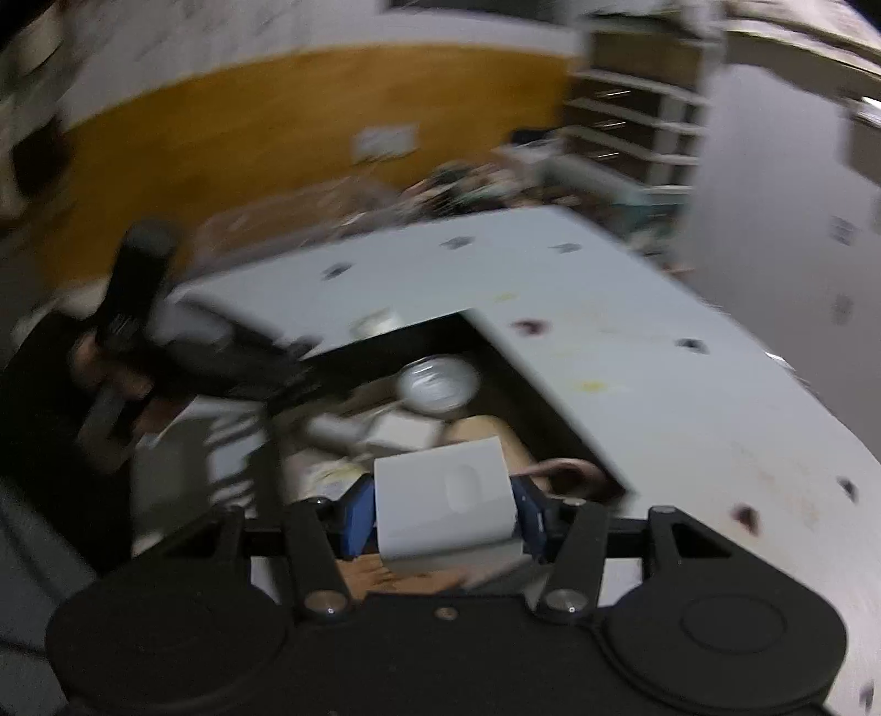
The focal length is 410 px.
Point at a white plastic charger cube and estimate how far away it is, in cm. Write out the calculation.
Location: (444, 499)
Opposite edges: (377, 525), (514, 500)
Size in the image = sqrt((514 - 377)^2 + (525 - 500)^2) = 139 px
True size: about 4.2 cm
Depth = focal length * true size / size in the image = 410 * 4.2 / 139 = 12.4 cm
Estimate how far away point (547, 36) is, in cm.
96.4
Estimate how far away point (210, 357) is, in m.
0.20
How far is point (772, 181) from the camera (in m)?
0.69
